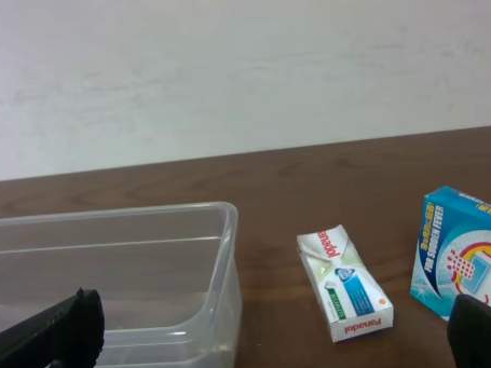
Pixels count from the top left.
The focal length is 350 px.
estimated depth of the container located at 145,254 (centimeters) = 31.8
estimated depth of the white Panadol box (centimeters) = 27.0
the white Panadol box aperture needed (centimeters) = 4.7
